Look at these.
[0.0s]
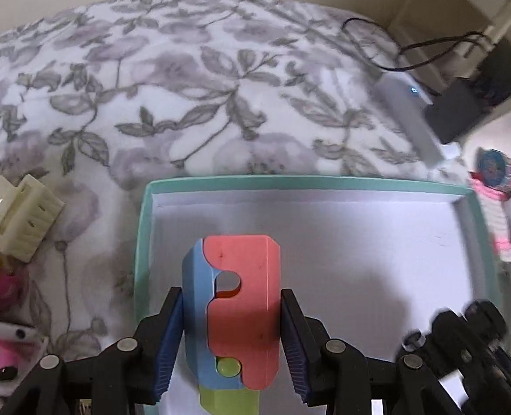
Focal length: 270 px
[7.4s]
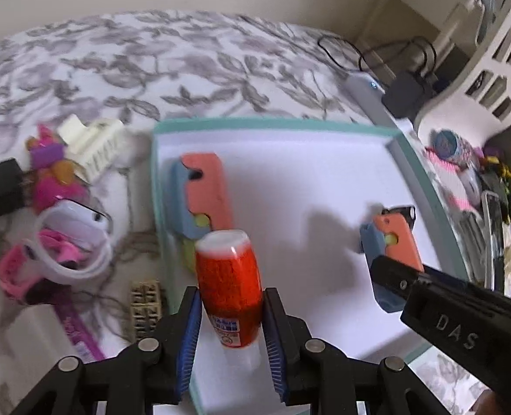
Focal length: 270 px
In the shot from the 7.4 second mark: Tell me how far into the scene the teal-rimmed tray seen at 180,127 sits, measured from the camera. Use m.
The teal-rimmed tray seen at 180,127 lies at roughly 0.204 m from the camera.

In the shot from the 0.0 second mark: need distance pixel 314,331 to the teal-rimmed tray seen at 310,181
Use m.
Pixel 314,331 and the teal-rimmed tray seen at 310,181 are 0.106 m apart.

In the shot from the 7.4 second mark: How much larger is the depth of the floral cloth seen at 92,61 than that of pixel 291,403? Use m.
Measured from the camera, the floral cloth seen at 92,61 sits behind pixel 291,403 by 0.188 m.

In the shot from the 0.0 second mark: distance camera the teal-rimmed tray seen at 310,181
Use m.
From the lens, the teal-rimmed tray seen at 310,181 is about 0.171 m away.

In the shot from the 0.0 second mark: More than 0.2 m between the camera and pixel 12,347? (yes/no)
No.

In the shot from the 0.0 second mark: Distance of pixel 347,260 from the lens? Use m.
The distance between the camera and pixel 347,260 comes out to 0.173 m.

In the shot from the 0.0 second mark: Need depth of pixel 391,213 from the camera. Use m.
The depth of pixel 391,213 is 0.197 m.

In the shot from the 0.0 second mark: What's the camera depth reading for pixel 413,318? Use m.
As far as I can tell, pixel 413,318 is 0.167 m from the camera.

